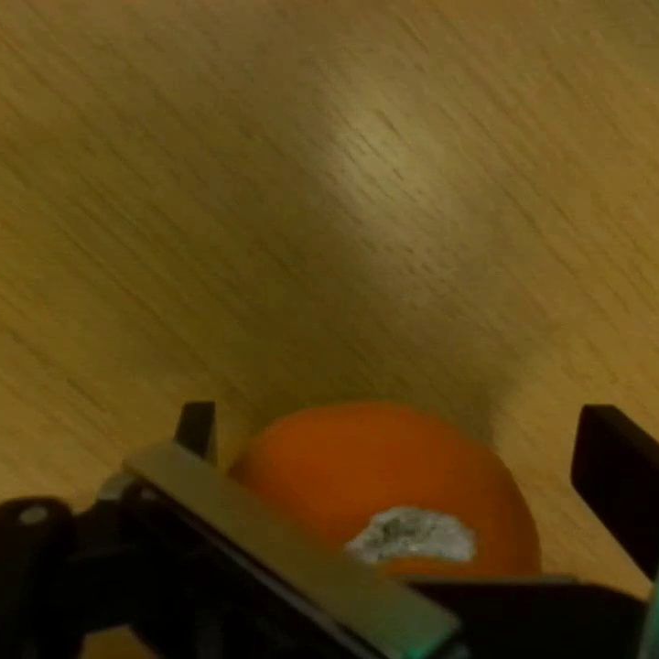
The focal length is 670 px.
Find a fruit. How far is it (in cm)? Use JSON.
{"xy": [378, 476], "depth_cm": 13.0}
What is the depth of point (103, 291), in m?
0.169
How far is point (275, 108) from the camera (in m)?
0.170
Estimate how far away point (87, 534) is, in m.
0.108
